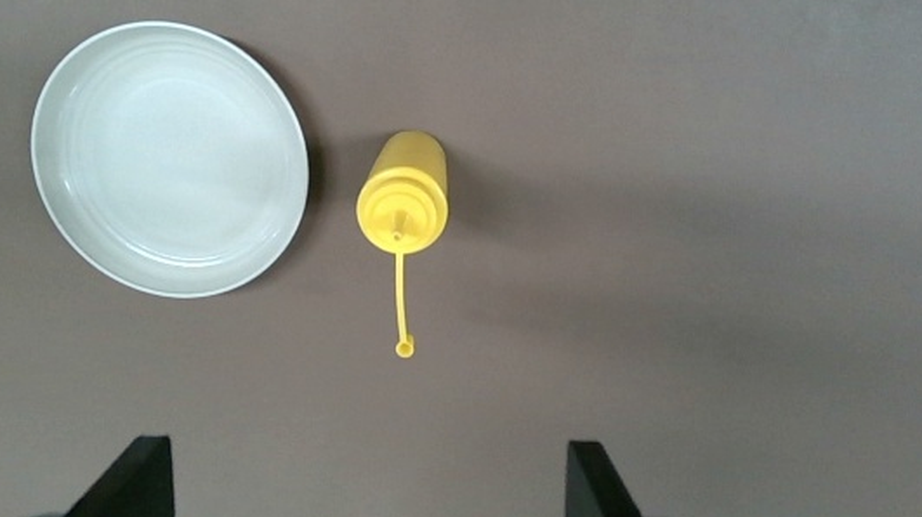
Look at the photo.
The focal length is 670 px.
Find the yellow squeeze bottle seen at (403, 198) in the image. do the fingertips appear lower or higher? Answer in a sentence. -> The fingertips are lower in the image.
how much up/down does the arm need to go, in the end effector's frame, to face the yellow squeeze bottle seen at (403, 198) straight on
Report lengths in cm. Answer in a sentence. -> To line the gripper up with the yellow squeeze bottle seen at (403, 198) in its own frame, it must move 4.6 centimetres up.
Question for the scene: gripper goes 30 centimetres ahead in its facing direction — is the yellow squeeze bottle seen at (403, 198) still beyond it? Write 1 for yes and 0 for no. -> 0
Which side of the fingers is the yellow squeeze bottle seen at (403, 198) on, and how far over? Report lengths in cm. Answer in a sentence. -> With respect to the gripper tips, the lateral displacement of the yellow squeeze bottle seen at (403, 198) is 0.3 centimetres to the right.
